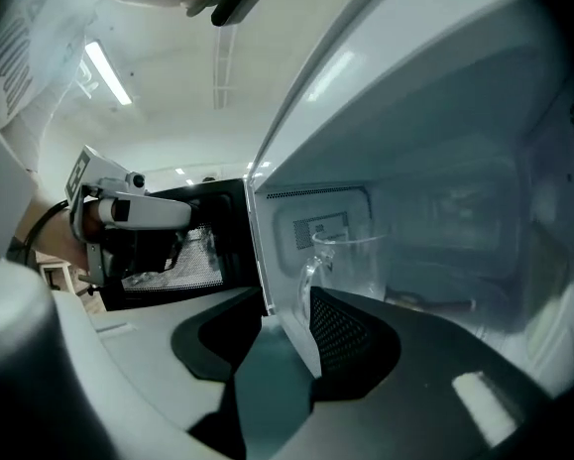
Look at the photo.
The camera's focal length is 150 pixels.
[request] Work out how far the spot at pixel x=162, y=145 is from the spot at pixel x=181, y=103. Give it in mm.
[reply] 965 millimetres
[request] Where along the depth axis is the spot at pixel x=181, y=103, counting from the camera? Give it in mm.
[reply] 2068 millimetres
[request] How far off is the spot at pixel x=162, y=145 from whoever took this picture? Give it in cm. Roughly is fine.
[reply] 228 centimetres
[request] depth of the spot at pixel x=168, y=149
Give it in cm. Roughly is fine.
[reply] 235 centimetres
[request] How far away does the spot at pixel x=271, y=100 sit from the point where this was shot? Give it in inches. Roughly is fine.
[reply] 106 inches
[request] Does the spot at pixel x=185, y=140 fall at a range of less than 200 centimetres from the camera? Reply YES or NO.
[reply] NO
